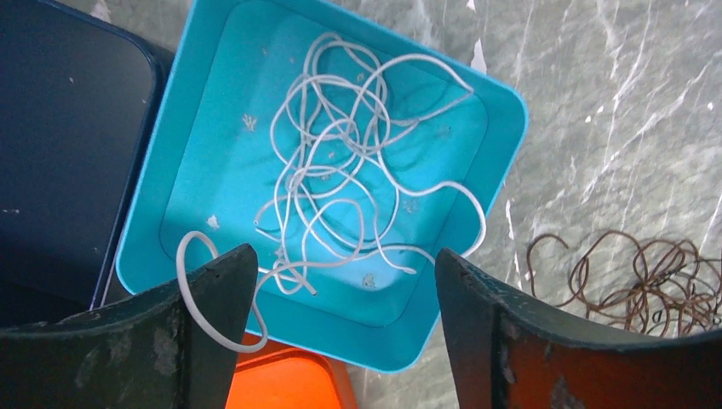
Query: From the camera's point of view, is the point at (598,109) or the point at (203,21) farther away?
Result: I'd go with the point at (598,109).
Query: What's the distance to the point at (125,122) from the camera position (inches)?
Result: Looks like 9 in.
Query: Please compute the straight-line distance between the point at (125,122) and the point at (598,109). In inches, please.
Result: Estimated: 13 in.
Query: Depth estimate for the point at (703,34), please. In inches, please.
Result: About 10 in.
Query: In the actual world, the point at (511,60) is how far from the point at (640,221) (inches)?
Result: Roughly 6 in in a straight line.
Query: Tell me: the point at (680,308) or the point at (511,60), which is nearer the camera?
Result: The nearer one is the point at (511,60).
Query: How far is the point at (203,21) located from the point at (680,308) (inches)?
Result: Around 16 in.
